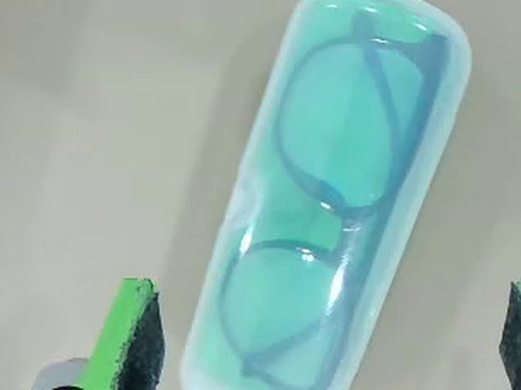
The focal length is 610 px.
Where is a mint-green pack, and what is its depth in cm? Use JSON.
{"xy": [331, 229], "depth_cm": 21.3}
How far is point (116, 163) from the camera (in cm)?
21.5
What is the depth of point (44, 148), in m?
0.211
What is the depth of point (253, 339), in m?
0.220
